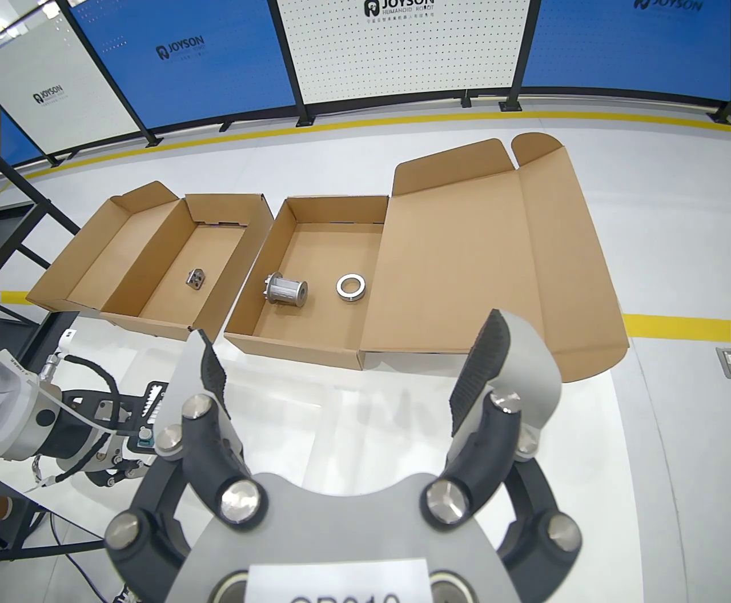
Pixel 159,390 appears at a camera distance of 27.1 centimeters.
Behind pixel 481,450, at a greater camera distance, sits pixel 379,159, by 112.1 centimeters.
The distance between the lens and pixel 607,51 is 114.3 centimeters.
